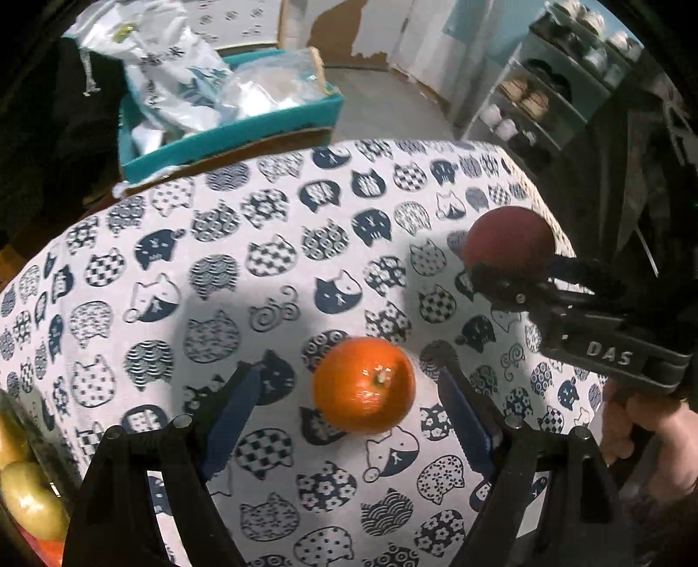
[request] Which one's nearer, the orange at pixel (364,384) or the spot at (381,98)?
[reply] the orange at pixel (364,384)
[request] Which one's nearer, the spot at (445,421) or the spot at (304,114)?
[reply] the spot at (445,421)
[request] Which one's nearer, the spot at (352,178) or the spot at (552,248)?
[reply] the spot at (552,248)
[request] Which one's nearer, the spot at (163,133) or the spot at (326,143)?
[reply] the spot at (163,133)
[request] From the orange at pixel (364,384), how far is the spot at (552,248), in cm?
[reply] 14.0 cm
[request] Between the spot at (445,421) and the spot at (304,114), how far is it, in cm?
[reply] 42.3 cm
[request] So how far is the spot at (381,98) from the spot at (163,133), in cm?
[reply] 115.2 cm
